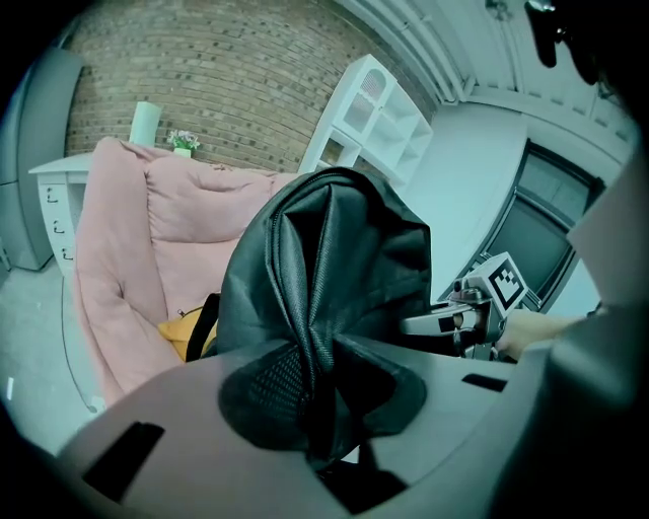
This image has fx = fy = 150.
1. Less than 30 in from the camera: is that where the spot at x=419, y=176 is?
No.
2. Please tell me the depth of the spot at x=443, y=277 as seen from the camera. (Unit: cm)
127.4 cm.
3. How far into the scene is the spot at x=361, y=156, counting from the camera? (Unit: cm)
129.7 cm.
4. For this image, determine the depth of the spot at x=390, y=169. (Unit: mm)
1197 mm.
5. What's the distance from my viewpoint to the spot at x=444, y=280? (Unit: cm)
126.4 cm.
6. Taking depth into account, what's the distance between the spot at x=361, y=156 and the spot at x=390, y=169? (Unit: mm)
322 mm.
